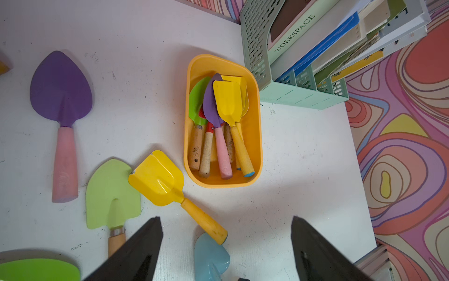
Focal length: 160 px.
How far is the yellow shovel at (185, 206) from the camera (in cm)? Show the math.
True size ≈ 20.0 cm
Edge pixels: (141, 162), (222, 243)
Apparent size = √((222 - 141)² + (243 - 162)²) = 115 px
Depth = focal length × true size / apparent size = 160 × 20.0 / 115 = 27.8 cm
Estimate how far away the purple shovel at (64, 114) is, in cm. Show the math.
True size ≈ 18.7 cm
Edge pixels: (51, 53), (77, 172)
Apparent size = √((77 - 51)² + (172 - 53)²) = 122 px
Depth = focal length × true size / apparent size = 160 × 18.7 / 122 = 24.5 cm
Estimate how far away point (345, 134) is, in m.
0.612
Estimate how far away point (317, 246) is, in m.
0.070
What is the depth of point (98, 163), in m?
0.260
